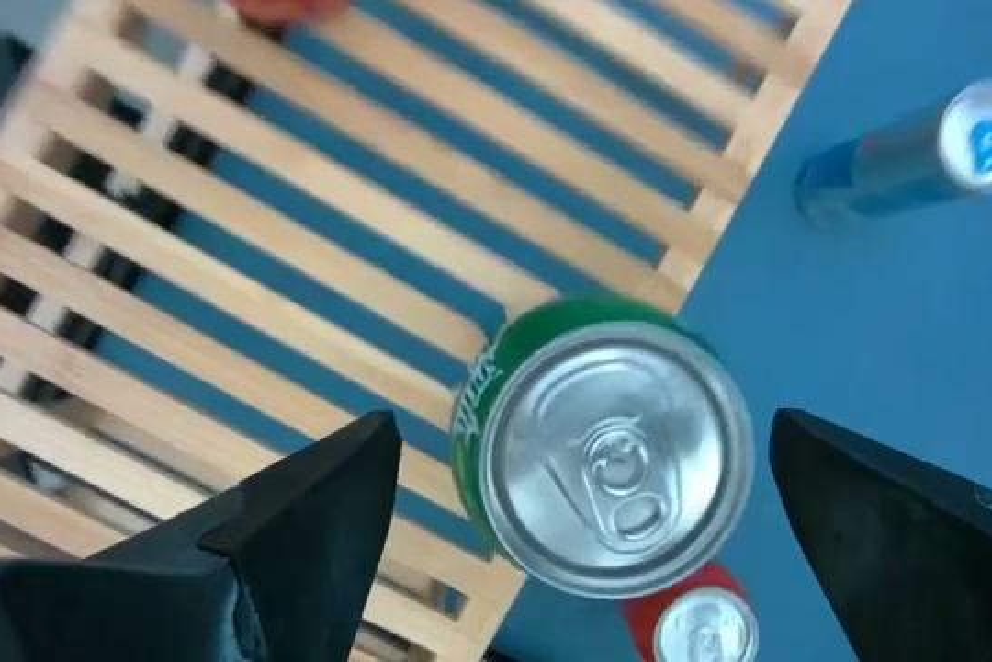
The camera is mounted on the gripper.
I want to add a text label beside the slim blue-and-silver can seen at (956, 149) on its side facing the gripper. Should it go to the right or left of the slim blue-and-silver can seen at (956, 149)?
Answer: left
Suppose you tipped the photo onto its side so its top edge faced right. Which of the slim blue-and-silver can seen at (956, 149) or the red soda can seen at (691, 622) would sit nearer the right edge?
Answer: the slim blue-and-silver can
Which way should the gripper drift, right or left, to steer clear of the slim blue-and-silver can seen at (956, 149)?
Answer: left
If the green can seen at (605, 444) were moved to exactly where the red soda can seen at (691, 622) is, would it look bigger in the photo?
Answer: no
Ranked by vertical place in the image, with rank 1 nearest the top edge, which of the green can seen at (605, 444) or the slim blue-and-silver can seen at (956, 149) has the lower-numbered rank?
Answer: the slim blue-and-silver can
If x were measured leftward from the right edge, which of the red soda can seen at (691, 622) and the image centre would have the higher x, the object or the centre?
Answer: the centre
